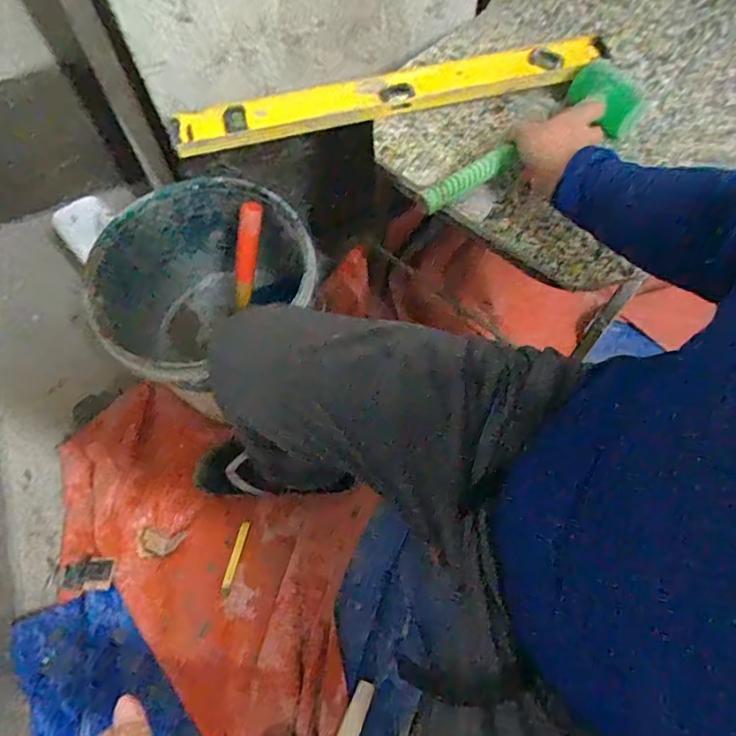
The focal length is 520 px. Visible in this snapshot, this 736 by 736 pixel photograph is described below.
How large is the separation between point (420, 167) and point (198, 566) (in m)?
0.686

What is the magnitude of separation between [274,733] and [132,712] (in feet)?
1.250

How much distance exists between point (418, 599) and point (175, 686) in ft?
1.229

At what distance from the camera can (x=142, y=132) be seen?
912mm

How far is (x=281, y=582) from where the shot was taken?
2.673 feet

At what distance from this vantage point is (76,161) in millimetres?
1087

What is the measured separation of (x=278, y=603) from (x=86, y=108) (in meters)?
0.972

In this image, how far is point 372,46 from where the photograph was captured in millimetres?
780

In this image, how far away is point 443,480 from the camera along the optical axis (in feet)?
2.500

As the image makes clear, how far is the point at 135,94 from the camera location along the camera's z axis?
2.810 ft

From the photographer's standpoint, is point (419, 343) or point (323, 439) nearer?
point (419, 343)

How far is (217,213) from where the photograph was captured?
2.609 feet

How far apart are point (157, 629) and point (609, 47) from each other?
1079 mm

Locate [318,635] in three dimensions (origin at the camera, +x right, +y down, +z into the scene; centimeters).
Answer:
(-7.5, 40.4, 77.8)

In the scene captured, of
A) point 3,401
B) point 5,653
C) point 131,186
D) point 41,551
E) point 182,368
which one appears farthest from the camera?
point 131,186

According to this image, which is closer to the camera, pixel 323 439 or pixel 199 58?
pixel 199 58

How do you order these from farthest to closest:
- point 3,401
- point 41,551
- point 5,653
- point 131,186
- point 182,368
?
point 131,186, point 3,401, point 41,551, point 5,653, point 182,368

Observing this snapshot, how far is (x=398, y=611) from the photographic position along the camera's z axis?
30.08 inches

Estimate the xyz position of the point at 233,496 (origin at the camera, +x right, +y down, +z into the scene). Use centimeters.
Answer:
(-22.2, 21.2, 85.3)

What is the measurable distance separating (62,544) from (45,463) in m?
0.162

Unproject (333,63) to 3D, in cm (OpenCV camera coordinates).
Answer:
(-5.4, -46.8, 79.3)

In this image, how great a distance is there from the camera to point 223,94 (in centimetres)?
73.6

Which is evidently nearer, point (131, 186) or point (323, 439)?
point (323, 439)
